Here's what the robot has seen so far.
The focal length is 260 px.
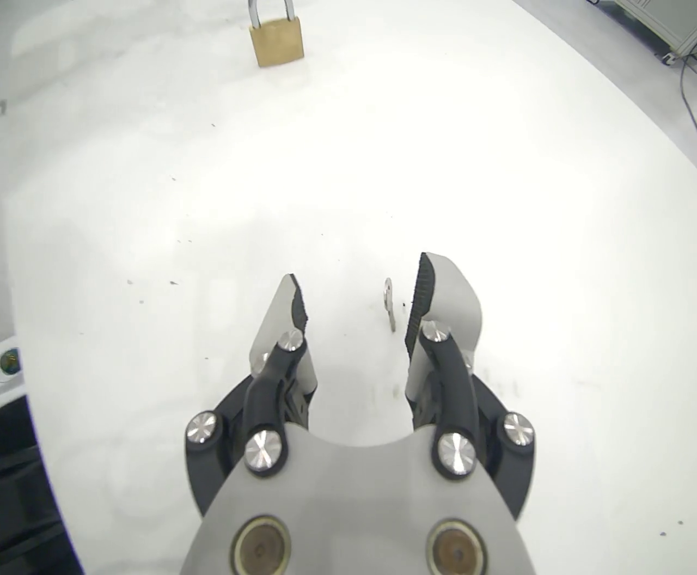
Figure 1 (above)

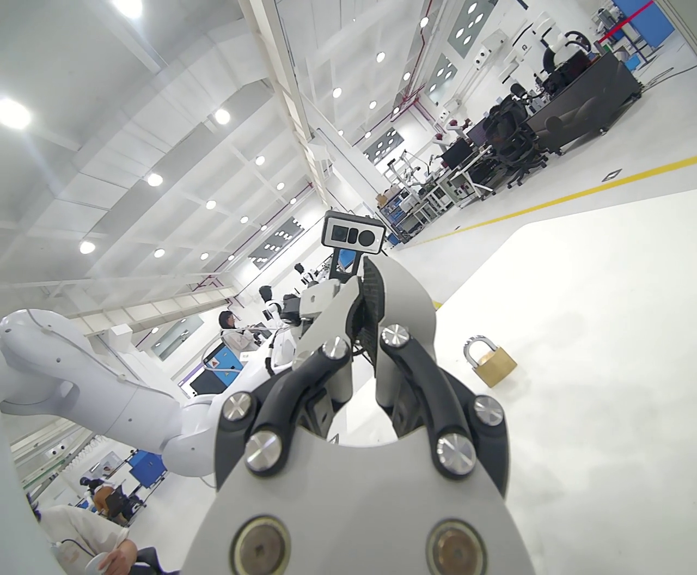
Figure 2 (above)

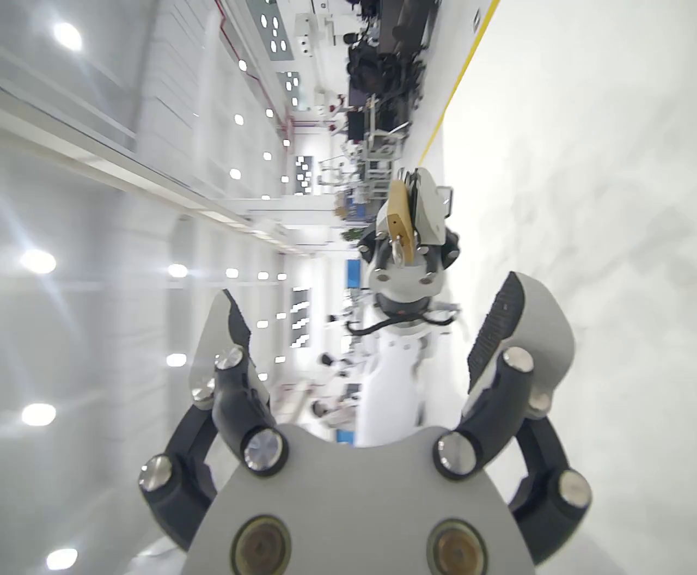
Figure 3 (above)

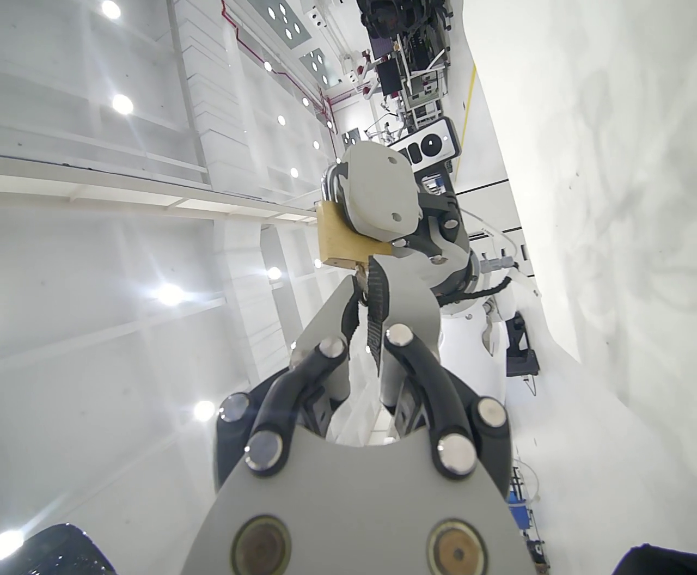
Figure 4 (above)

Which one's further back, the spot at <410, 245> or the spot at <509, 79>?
The spot at <509, 79>.
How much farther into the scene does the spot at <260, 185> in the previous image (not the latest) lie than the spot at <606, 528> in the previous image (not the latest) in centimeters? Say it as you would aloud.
Five hundred ninety-four centimetres.
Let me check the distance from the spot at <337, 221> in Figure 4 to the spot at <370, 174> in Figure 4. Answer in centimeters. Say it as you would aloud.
Three centimetres.
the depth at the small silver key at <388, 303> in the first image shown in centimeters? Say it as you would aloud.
Sixteen centimetres.
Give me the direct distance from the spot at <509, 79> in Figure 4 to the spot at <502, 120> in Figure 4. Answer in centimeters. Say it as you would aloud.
Nine centimetres.
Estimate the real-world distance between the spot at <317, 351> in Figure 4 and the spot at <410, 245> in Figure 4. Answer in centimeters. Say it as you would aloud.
Ten centimetres.
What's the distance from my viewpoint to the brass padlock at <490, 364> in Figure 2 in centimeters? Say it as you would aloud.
Thirty centimetres.
